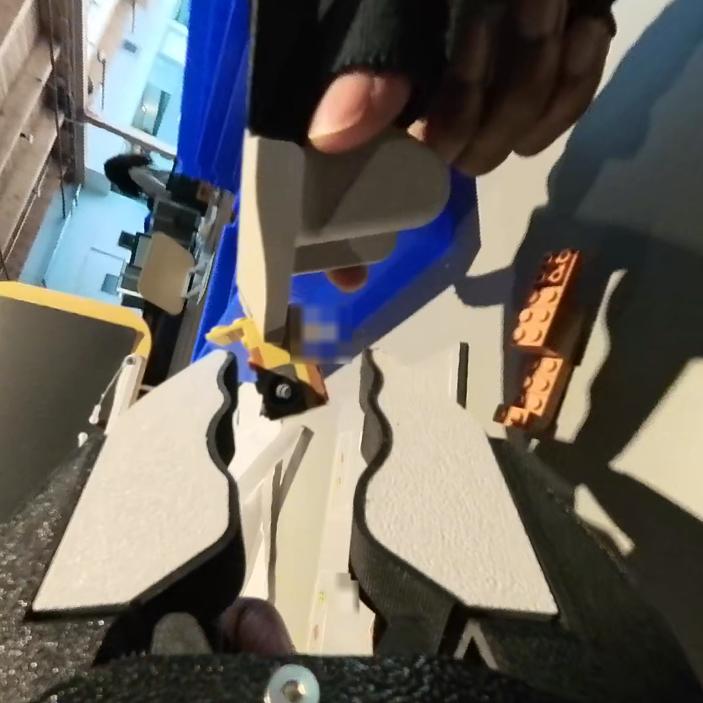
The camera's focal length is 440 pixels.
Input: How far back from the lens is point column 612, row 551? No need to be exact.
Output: About 15 centimetres.
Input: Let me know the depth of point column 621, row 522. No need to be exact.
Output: About 15 centimetres.
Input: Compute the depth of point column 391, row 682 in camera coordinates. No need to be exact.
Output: About 5 centimetres.
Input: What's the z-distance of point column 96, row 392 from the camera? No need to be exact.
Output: About 54 centimetres.
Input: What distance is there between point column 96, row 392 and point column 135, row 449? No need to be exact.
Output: About 55 centimetres.
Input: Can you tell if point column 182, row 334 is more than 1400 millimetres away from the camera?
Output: Yes.
